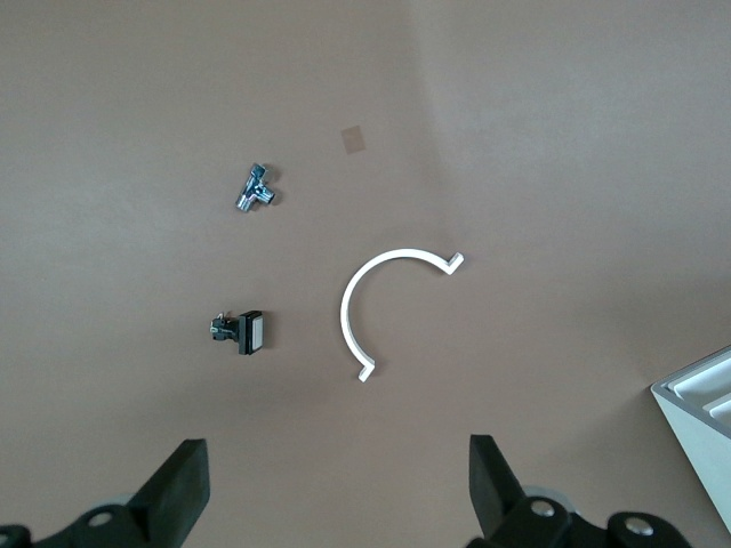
Relative to the camera, pixel (x=616, y=430) sits at a depth of 570 mm.
Pixel (x=420, y=101) lies at roughly 527 mm from the camera.
Pixel (x=651, y=336) is at a depth of 552 mm.
As the crow flies, pixel (x=74, y=136) to pixel (x=616, y=333) is 722 mm.
The estimated depth of pixel (x=51, y=164) from the camera is 554 mm.
